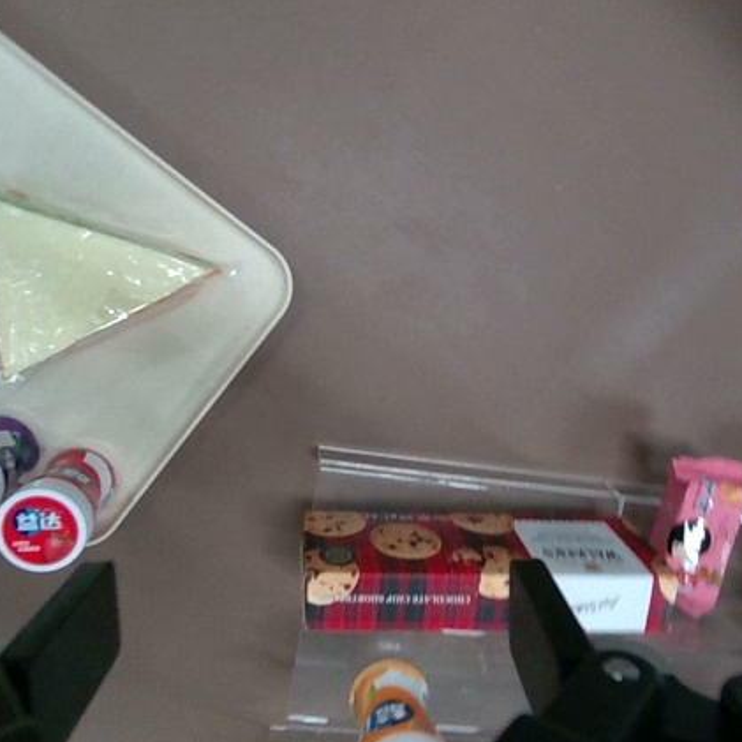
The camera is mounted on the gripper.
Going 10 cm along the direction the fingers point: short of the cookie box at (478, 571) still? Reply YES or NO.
YES
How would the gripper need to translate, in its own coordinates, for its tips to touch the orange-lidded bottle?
2.7 cm to the right, 19.8 cm down and 22.0 cm forward
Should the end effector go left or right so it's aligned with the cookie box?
Right
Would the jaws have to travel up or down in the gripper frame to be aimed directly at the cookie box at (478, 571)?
Down
